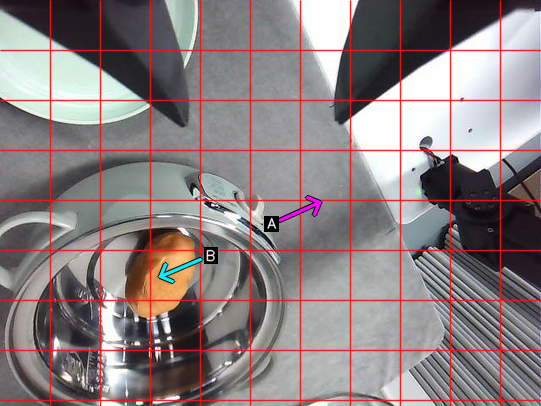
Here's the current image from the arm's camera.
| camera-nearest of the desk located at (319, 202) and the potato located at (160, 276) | The potato |
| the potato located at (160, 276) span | 3.5 inches |
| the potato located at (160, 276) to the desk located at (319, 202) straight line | 9.2 inches |
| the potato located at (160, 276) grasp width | 2.4 inches |
